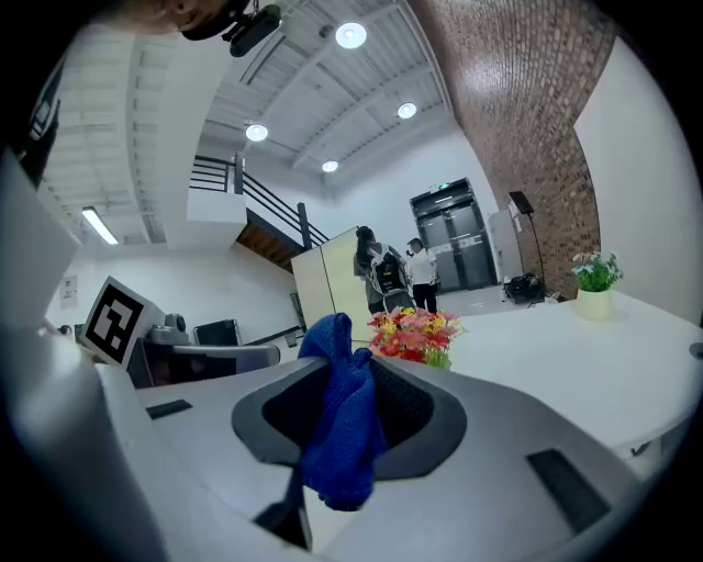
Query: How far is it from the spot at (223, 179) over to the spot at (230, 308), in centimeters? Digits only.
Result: 284.0
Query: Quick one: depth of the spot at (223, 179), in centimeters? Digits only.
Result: 259.3
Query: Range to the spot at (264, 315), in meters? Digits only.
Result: 3.955
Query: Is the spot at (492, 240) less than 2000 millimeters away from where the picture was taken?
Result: No.
